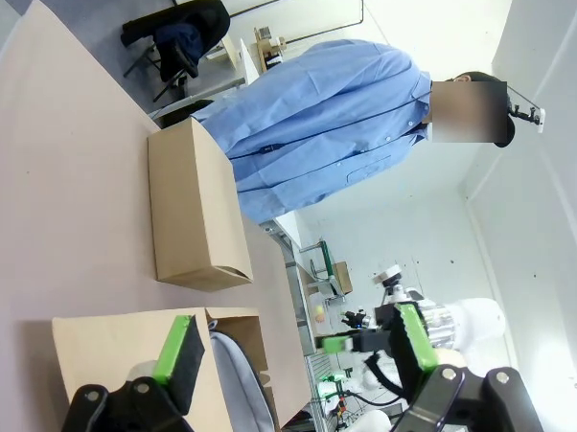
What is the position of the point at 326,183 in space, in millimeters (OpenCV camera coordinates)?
(101, -87, 921)

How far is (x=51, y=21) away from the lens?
1.009 feet

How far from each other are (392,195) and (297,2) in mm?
2632

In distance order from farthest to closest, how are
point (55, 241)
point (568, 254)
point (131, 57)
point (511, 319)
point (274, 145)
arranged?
point (511, 319)
point (568, 254)
point (131, 57)
point (274, 145)
point (55, 241)

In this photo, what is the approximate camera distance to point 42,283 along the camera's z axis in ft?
0.838

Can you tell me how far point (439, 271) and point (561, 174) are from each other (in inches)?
76.72

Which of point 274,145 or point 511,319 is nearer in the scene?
point 274,145

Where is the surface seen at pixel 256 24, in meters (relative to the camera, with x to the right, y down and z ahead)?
(-0.299, -1.775, 2.883)

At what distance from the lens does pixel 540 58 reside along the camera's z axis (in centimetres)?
221.5

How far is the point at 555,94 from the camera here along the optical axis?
2.164 meters

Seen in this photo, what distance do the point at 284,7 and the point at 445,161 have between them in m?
2.528

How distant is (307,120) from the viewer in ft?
2.507

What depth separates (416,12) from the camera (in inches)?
100.82

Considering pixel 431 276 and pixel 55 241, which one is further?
pixel 431 276

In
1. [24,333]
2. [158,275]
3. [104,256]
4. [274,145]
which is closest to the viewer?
[24,333]

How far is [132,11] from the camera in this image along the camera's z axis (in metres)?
1.898

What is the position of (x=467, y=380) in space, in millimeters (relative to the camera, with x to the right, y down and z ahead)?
(54, 50, 87)

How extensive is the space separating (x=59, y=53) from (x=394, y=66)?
0.681 m

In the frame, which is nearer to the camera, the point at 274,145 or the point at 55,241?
the point at 55,241

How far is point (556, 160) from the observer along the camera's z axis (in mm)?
2368

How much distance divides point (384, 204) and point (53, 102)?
171.45 inches

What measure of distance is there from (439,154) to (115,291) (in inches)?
157.02

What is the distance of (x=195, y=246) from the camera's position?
447 millimetres
